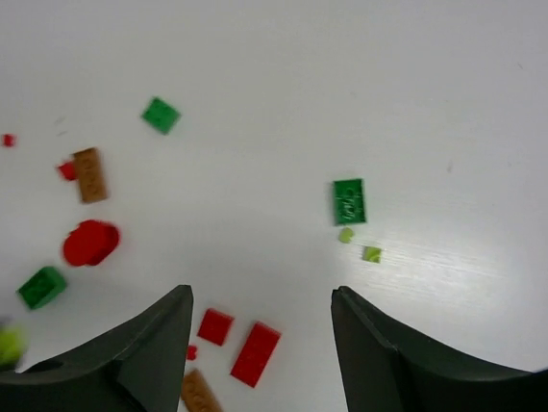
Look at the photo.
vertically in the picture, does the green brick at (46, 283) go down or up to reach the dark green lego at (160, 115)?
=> Up
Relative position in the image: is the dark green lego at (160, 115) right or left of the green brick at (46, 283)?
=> Right
